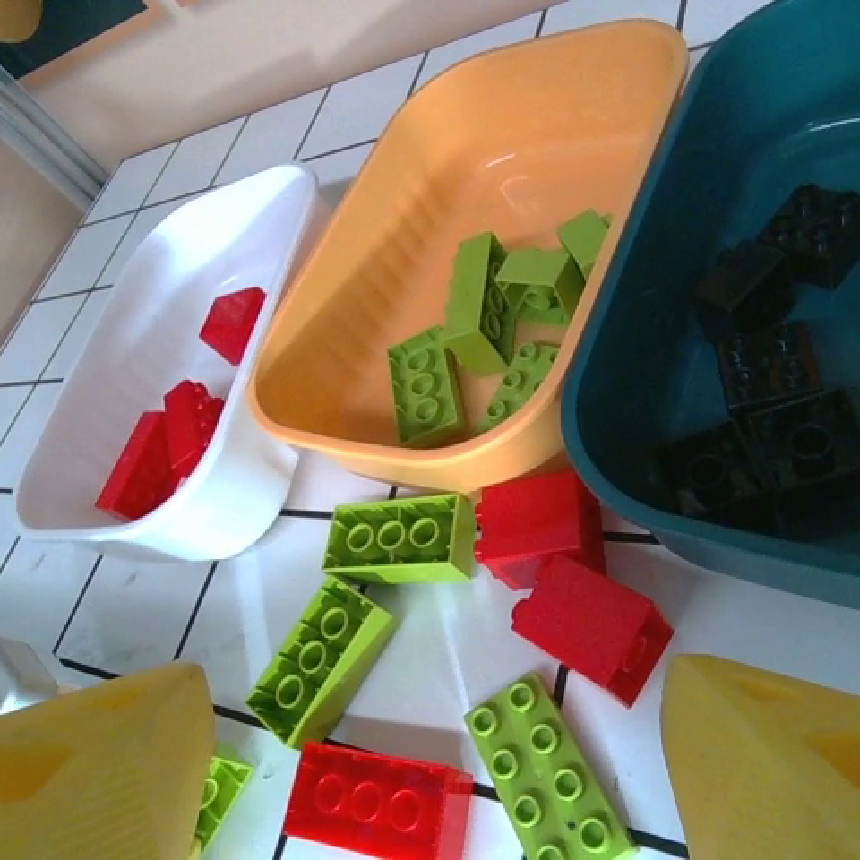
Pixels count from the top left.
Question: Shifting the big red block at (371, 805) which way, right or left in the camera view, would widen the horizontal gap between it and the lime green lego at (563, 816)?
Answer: left

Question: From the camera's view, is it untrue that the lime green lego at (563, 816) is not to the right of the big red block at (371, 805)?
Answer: yes

